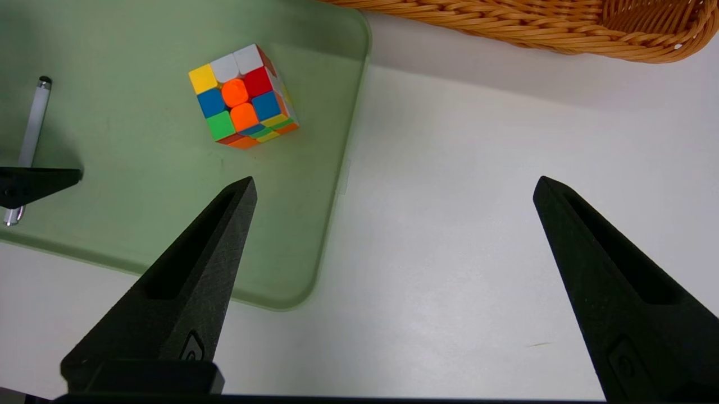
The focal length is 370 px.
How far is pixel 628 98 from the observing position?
0.30 m

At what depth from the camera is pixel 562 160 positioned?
309 mm

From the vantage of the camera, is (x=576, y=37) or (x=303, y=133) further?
(x=303, y=133)

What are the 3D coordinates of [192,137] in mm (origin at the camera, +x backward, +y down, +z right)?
(-324, -60, -151)

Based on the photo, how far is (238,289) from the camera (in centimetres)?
32.6

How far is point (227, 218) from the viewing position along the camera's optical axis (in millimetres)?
96

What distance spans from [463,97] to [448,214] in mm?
101

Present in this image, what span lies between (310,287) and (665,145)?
326mm

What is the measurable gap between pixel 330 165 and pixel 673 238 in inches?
11.75

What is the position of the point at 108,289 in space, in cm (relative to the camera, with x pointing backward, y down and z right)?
(-33.4, 7.9, -23.5)

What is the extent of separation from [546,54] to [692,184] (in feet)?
0.54

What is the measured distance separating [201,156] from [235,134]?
75mm

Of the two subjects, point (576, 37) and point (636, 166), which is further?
point (636, 166)

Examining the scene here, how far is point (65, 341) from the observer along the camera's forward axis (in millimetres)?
339

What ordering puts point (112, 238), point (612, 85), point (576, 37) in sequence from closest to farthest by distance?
point (576, 37), point (612, 85), point (112, 238)

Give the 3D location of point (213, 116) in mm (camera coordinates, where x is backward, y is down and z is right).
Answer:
(-264, -64, -108)

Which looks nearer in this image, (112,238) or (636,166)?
(636,166)

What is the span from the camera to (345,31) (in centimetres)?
31.3

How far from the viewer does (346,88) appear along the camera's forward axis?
1.035ft

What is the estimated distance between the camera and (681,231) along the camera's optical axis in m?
0.31

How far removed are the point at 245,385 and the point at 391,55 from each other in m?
0.32

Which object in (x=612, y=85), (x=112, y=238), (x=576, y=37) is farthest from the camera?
(x=112, y=238)

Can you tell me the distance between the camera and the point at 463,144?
0.31 metres
